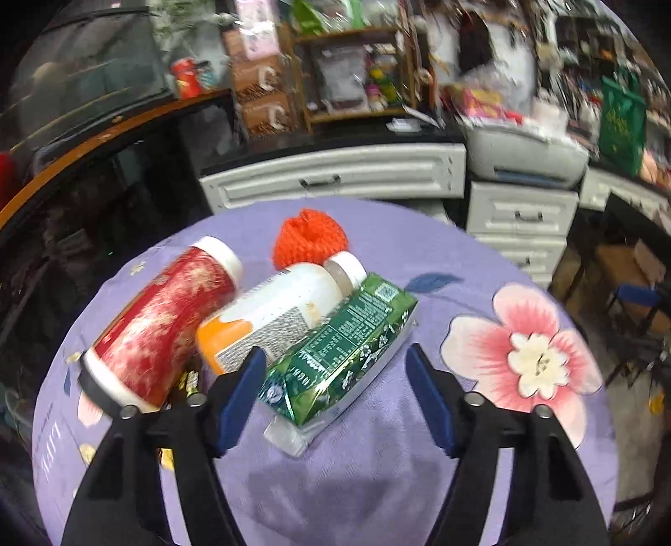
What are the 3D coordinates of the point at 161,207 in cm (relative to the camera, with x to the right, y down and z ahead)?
(-95.5, -41.0, 112.8)

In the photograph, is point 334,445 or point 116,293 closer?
point 334,445

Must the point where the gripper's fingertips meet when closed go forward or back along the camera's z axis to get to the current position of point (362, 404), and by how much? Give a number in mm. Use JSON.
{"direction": "forward", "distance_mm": 32}

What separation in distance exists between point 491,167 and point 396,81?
1.443 ft

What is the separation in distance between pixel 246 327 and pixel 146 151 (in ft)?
4.448

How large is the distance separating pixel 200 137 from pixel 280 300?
121.4 cm

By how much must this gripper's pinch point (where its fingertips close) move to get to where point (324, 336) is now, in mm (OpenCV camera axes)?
(-7, -3, 21)

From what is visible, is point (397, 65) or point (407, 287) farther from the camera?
point (397, 65)

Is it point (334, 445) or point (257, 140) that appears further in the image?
point (257, 140)

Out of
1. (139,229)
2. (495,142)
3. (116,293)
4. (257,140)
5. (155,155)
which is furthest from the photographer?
(139,229)

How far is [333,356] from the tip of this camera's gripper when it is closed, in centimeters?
1.4

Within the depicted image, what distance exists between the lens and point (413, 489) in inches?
4.44

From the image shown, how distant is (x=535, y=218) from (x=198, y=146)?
1.411m

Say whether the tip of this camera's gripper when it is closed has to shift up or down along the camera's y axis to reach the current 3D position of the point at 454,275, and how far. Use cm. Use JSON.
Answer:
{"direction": "up", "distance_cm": 4.2}

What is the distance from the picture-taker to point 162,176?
3.303ft

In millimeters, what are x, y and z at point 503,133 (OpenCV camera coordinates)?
(391, -349, 433)

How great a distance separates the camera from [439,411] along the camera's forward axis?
0.239ft

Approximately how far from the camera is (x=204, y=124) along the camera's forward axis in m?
0.908

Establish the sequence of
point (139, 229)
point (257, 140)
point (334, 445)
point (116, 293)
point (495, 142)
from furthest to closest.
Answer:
point (139, 229)
point (257, 140)
point (495, 142)
point (116, 293)
point (334, 445)

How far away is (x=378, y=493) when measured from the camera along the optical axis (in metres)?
0.115

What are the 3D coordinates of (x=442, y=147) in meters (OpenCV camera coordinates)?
(0.259, -0.328, 0.528)

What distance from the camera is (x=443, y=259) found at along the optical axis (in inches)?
9.92

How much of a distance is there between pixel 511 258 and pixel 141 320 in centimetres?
92.7

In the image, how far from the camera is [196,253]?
0.195 m

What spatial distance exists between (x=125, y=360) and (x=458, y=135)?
72.2 centimetres

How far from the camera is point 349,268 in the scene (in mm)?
200

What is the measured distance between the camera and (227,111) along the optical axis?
78.2cm
